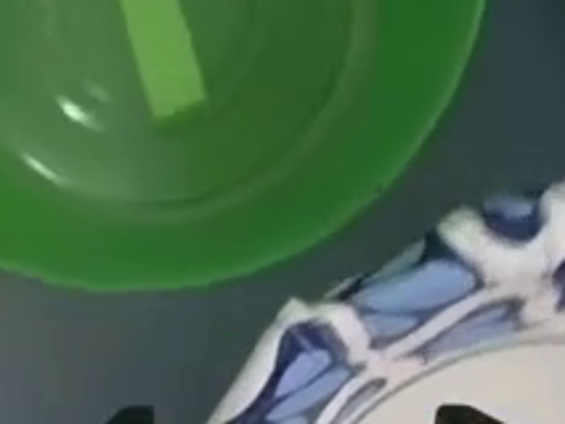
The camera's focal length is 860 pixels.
Q1. what's the gap in depth from pixel (481, 298) to pixel (470, 109)
[1] 4.2 cm [2] 2.6 cm
A1. 1

Q2. Depth estimate for pixel (314, 385), please.
[1] 14.7 cm [2] 3.3 cm [3] 6.9 cm [4] 31.4 cm
A2. 1

Q3. What's the camera depth reading for pixel (550, 290)?
[1] 8.5 cm [2] 30.4 cm [3] 16.1 cm [4] 57.7 cm
A3. 3

Q4. Which of pixel (359, 125) and pixel (279, 382) is the camera farther from?
[1] pixel (279, 382) [2] pixel (359, 125)
A4. 2

Q5. Estimate how far pixel (314, 385) lies from pixel (481, 298) in the physical scene.
[1] 1.0 cm [2] 1.8 cm [3] 3.4 cm
A5. 3

Q6. Between pixel (359, 125) and pixel (550, 290), how far is it?
[1] 2.9 cm [2] 1.7 cm [3] 4.7 cm
A6. 3

Q7. What is the distance between pixel (279, 382) and pixel (46, 152), measured point to point?
[1] 3.7 cm [2] 0.9 cm [3] 7.6 cm [4] 1.8 cm
A7. 3

